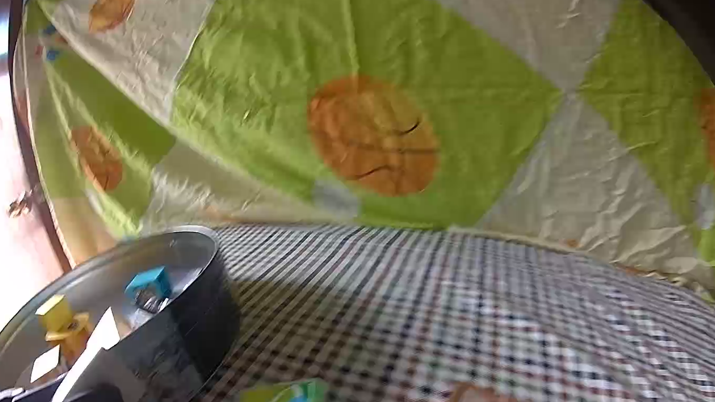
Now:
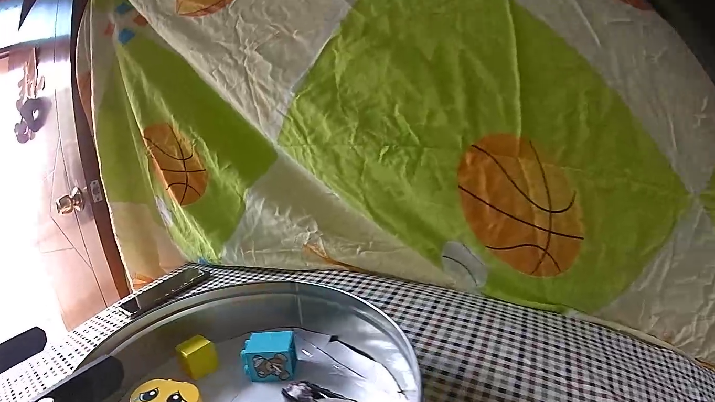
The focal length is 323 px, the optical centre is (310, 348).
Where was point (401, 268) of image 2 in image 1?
[284, 213]
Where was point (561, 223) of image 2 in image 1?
[412, 141]
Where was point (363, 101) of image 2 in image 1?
[226, 78]
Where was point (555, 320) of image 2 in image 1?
[432, 235]
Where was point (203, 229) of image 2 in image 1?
[124, 209]
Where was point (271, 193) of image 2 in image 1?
[171, 169]
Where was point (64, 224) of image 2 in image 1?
[16, 226]
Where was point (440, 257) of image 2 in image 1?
[312, 196]
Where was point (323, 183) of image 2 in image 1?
[209, 153]
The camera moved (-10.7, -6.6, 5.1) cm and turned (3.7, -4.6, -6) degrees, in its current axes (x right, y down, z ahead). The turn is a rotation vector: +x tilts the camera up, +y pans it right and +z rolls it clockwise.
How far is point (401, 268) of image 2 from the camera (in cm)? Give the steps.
Match in image 1: (284, 213)
Lens distortion: too large to triangulate
Depth: about 41.4 cm
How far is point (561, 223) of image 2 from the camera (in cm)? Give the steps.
Match in image 1: (412, 141)
Lens distortion: too large to triangulate
Depth: about 25.0 cm
